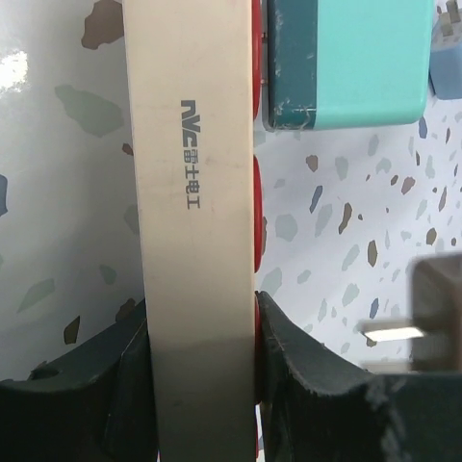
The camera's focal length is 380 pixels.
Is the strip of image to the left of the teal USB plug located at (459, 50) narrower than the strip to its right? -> no
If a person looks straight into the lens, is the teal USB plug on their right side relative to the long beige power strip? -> no
